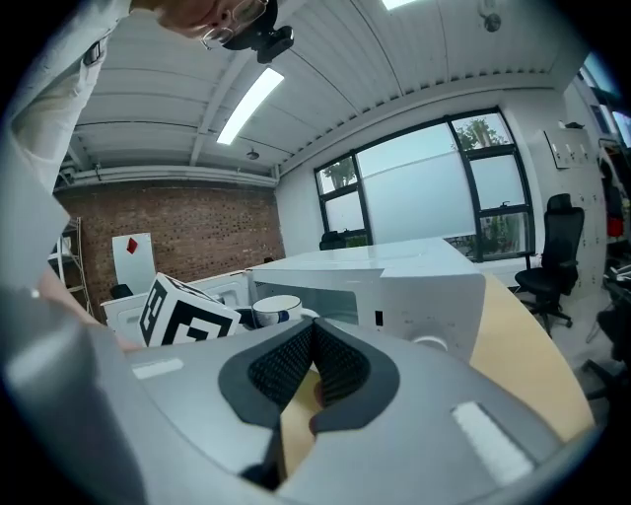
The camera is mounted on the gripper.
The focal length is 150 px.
Query: I'm trying to figure out if the point at (299, 161) or the point at (429, 322) is closer to the camera. Which?
[A] the point at (429, 322)
[B] the point at (299, 161)
Result: [A]
Query: I'm trying to figure out if the point at (323, 227) or the point at (235, 123) is closer to the camera. Which?
[A] the point at (323, 227)
[B] the point at (235, 123)
Result: [B]
Query: I'm trying to figure out if the point at (335, 267) or the point at (223, 267) is closer to the camera. Which?
[A] the point at (335, 267)
[B] the point at (223, 267)
Result: [A]
Query: Is the point at (368, 180) nearer than 3.7 meters to the camera or not?
[A] Yes
[B] No
Result: [A]
Query: Based on this photo, what's the distance between the point at (235, 123) and the point at (368, 180)?
[A] 4.0 meters
[B] 2.2 meters
Result: [B]
Query: Quick check: how far is the point at (299, 161) from the point at (323, 227)?
[A] 0.8 meters
[B] 1.5 meters
Result: [B]
